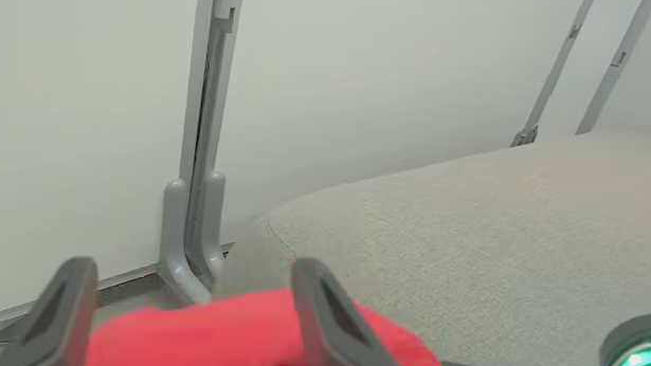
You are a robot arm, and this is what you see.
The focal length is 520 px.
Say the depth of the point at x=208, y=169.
around 84.0cm

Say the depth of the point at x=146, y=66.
around 68.1cm

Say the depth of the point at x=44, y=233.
around 67.0cm

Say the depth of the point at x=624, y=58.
around 148.1cm

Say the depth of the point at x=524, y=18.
around 130.8cm

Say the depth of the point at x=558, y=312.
around 47.9cm

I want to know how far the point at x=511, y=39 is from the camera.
around 131.8cm

